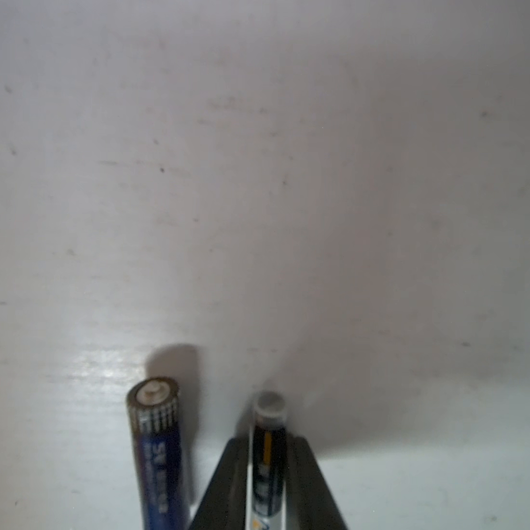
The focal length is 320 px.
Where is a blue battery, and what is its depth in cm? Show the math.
Position in the image: (157, 464)
Edge pixels: (136, 469), (182, 466)
Size in pixels = √((182 - 136)² + (469 - 466)²) = 46 px
True size ≈ 1.1 cm
Depth = focal length × true size / size in pixels = 320 × 1.1 / 46 = 7.7 cm
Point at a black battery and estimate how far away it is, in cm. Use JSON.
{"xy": [268, 464], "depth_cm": 8.7}
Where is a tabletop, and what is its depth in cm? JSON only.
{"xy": [300, 183], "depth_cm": 7.4}
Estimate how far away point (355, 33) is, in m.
0.065
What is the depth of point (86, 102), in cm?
6.7
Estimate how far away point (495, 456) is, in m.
0.097
